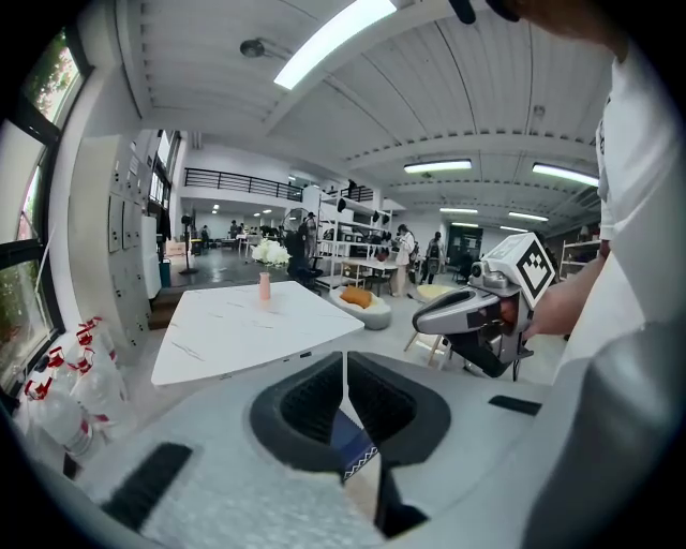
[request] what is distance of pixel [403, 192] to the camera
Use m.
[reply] About 4.205 metres
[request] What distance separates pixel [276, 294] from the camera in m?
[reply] About 0.857 metres
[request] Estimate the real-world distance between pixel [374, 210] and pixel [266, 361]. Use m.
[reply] About 3.823 metres
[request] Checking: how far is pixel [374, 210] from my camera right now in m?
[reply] About 3.655 metres
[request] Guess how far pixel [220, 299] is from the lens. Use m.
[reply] About 0.686 metres
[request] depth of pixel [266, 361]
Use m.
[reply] About 0.376 metres
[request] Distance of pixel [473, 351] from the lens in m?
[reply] About 0.841 metres
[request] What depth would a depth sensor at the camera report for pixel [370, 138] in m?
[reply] About 2.323 metres
